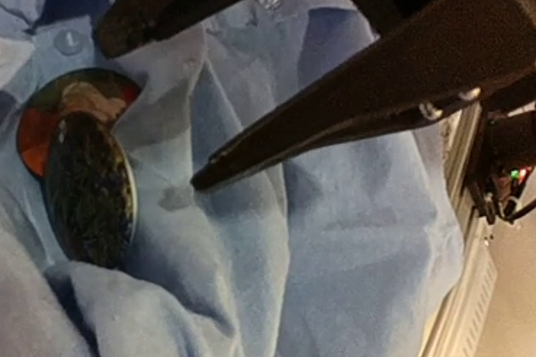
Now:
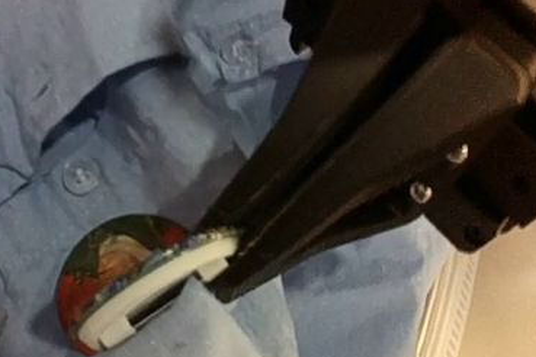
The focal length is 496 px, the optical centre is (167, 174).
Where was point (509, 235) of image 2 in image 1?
[525, 277]
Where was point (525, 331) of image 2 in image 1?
out of view
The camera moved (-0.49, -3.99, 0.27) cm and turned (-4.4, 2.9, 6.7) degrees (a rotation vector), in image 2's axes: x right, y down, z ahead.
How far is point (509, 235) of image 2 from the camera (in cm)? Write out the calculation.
Match in image 1: (525, 277)
Lens distortion: too large to triangulate
Depth ≈ 52.6 cm
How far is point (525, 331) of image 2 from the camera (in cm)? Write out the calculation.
Match in image 1: out of view, so can't triangulate
Depth ≈ 52.3 cm
